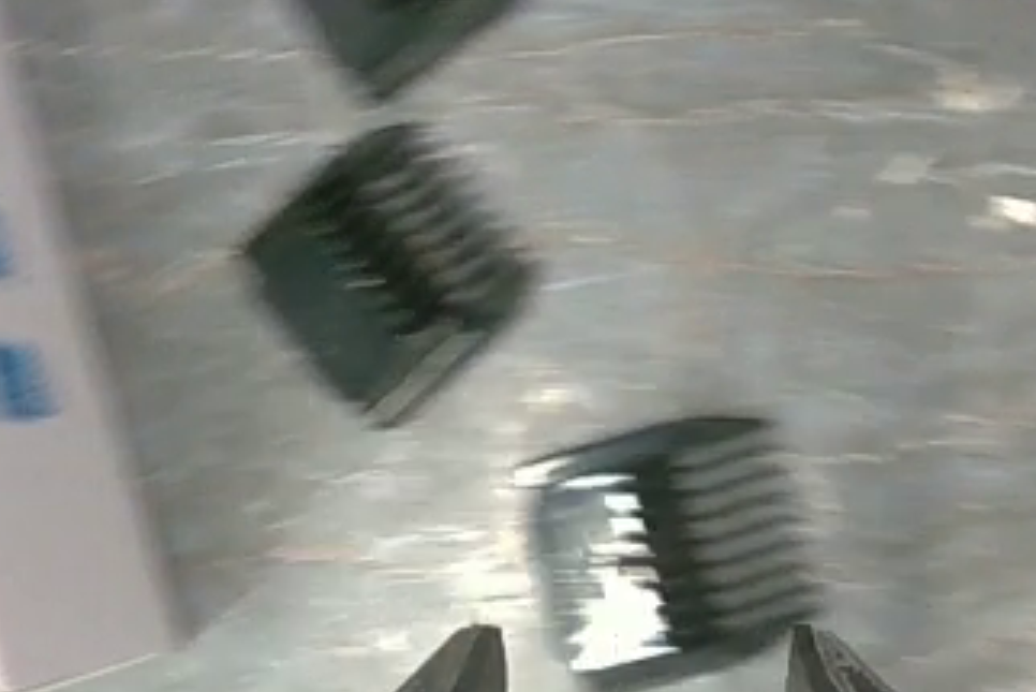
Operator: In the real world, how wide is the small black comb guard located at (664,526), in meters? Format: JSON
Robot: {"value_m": 0.054}
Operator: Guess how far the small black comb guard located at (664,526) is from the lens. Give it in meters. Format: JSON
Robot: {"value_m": 0.253}
